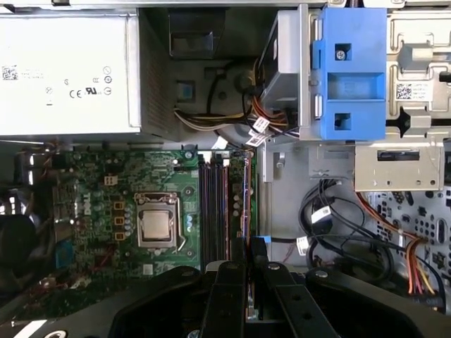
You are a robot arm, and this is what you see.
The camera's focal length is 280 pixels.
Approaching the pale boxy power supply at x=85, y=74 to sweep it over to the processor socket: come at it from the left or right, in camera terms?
Left
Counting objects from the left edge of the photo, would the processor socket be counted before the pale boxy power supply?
No
